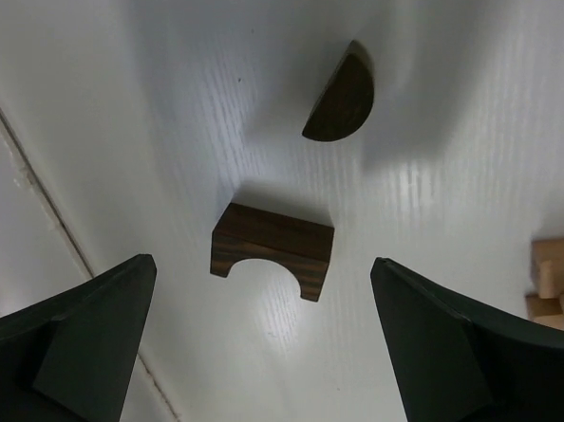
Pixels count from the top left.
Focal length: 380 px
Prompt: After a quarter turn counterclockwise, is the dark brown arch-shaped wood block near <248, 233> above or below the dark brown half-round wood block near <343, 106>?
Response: below

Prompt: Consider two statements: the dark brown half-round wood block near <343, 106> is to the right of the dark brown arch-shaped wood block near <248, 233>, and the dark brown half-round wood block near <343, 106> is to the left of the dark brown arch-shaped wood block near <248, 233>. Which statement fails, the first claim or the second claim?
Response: the second claim

